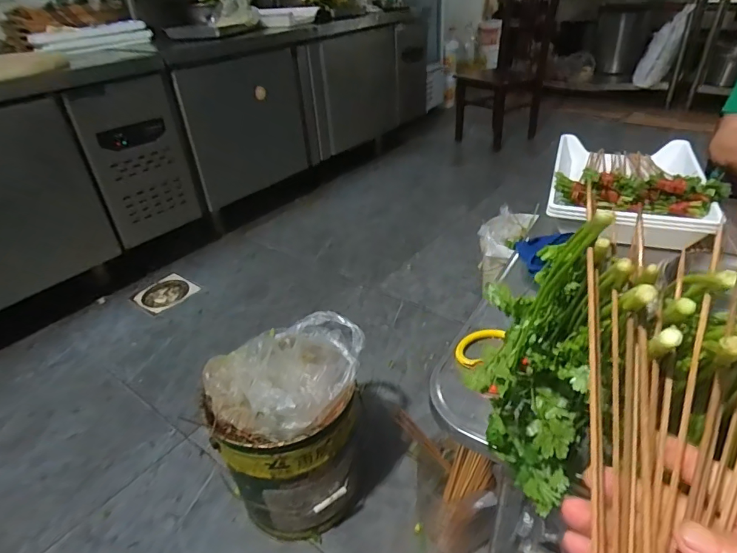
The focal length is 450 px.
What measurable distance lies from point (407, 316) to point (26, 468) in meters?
1.098

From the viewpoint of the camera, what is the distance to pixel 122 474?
108.5cm

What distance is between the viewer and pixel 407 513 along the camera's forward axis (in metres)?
0.975

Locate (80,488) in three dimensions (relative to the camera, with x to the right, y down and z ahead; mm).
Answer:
(-661, 489, 1053)

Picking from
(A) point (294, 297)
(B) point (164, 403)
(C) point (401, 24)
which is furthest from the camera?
(C) point (401, 24)

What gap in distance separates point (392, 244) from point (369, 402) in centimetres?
87.5

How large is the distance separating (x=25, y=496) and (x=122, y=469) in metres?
0.200

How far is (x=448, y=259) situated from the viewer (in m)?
1.709

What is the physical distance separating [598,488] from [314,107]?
2.235m

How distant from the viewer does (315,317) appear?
3.186 ft

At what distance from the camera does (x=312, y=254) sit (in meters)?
1.832

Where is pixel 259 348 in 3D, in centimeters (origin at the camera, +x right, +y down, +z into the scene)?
(-20.2, 13.5, 84.4)

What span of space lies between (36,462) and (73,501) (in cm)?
18.1

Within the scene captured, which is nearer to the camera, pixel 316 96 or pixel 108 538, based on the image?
pixel 108 538

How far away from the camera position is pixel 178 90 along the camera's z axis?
1623 mm

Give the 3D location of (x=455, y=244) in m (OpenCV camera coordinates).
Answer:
(0.343, -0.123, 1.758)

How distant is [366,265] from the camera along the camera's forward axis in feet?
5.909

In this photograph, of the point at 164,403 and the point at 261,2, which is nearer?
the point at 164,403

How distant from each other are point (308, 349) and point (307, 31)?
5.428 feet

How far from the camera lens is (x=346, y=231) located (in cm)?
196.2

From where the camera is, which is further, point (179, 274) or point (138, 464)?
point (179, 274)

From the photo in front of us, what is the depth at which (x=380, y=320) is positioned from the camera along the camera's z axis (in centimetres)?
151.3

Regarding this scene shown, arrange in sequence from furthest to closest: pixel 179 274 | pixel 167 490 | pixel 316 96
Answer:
pixel 316 96 → pixel 179 274 → pixel 167 490
